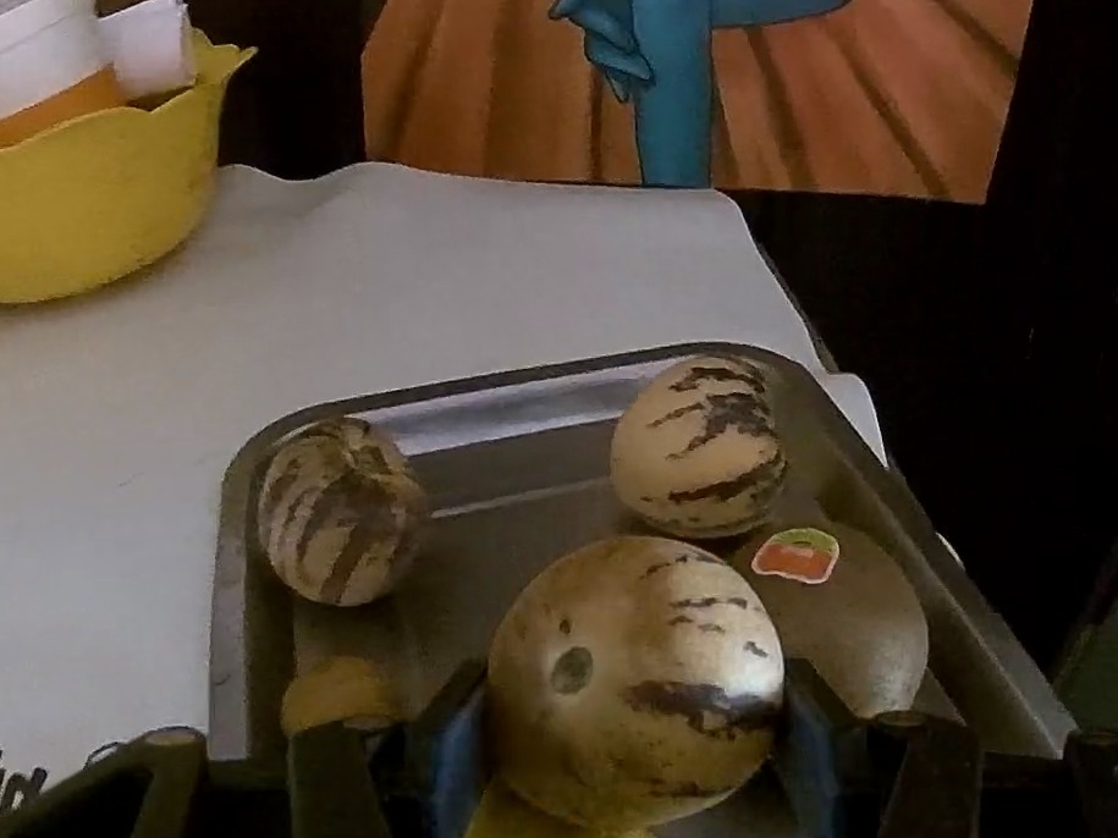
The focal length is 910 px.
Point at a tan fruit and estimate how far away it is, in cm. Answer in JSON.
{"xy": [635, 666], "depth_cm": 13.0}
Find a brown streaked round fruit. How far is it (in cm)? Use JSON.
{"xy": [343, 506], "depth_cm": 22.6}
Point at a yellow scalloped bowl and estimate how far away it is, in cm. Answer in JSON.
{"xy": [72, 209], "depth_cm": 33.8}
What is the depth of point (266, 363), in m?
0.350
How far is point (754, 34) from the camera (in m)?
0.710
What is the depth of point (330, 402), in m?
0.309
